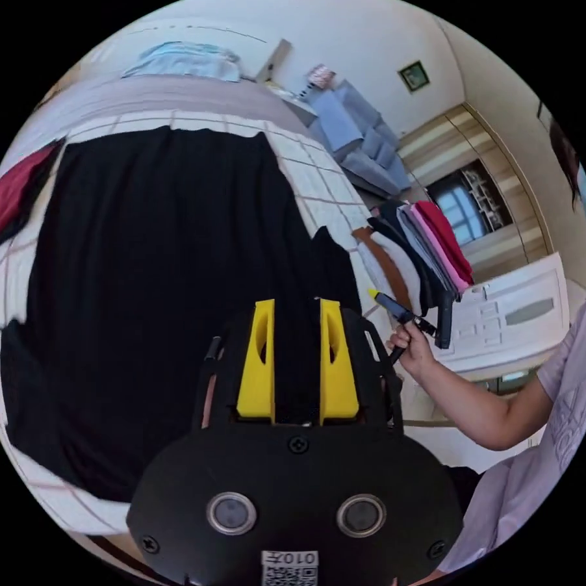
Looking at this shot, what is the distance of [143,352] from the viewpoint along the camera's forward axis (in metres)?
0.23

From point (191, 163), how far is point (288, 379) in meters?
0.62

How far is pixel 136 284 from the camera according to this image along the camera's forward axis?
258mm

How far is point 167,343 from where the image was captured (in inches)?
10.41

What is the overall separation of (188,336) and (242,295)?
139mm

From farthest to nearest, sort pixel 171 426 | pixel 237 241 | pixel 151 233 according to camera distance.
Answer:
1. pixel 237 241
2. pixel 151 233
3. pixel 171 426

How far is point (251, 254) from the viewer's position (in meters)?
0.42

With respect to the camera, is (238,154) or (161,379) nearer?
(161,379)

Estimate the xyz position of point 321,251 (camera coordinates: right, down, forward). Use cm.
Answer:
(9.4, -13.4, 58.1)

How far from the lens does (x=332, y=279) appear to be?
1.849 feet

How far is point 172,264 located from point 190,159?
34.0 cm

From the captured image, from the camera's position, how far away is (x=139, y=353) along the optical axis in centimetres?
23.0

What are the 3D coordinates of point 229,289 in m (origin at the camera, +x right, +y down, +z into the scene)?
(-0.133, -0.008, 0.365)

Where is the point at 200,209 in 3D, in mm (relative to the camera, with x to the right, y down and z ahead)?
(-217, -200, 376)

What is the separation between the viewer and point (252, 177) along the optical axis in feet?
1.60

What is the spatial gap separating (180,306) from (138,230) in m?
0.19

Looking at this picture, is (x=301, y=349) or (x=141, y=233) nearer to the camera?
(x=141, y=233)

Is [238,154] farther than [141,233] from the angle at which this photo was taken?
Yes

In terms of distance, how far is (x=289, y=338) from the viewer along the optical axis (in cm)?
41.4

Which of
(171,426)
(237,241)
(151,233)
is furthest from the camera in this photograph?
(237,241)

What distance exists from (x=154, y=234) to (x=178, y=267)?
0.09 m

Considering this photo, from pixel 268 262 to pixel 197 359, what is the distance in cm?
27.2

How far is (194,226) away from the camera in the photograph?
1.173ft
